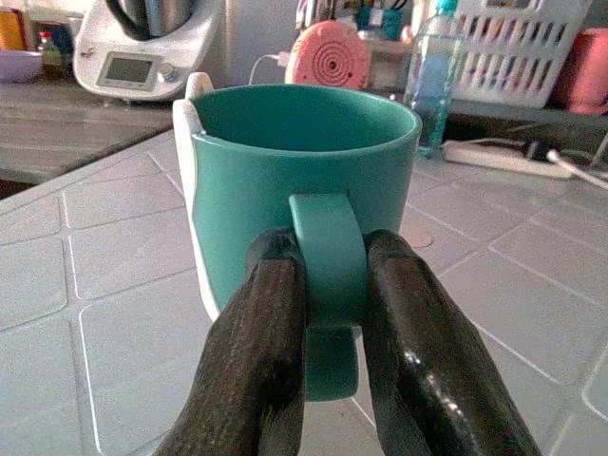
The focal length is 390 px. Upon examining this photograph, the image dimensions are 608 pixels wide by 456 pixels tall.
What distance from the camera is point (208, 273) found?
5.12 inches

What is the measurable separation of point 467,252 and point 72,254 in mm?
312

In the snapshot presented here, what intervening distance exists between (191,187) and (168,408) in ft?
0.357

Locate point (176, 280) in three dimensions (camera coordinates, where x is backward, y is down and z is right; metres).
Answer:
(-0.254, 0.038, -0.083)

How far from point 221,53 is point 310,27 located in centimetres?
33.9

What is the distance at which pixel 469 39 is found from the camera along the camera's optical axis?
1.968 feet

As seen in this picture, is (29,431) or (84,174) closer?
(29,431)

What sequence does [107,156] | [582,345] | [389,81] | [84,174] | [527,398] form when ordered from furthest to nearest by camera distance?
1. [389,81]
2. [107,156]
3. [84,174]
4. [582,345]
5. [527,398]

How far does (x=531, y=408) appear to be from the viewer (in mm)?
186

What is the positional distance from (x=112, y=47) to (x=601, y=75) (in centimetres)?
90.2

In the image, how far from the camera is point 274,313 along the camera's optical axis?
6.4cm

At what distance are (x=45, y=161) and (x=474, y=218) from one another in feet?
1.592

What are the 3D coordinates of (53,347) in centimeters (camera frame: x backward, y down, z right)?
(-19.4, 6.3, -12.6)

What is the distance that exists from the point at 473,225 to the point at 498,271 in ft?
0.287

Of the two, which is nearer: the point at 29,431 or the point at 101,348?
the point at 29,431

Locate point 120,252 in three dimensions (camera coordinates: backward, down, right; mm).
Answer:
(-280, 22, -133)

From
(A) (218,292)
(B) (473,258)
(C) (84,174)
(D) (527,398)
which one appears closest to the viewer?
(A) (218,292)

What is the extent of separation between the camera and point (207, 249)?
124 millimetres

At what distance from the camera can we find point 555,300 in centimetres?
27.6

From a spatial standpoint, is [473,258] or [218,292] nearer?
[218,292]

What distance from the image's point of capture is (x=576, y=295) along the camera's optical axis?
0.284 metres

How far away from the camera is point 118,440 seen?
0.153 m

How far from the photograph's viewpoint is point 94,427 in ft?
0.518
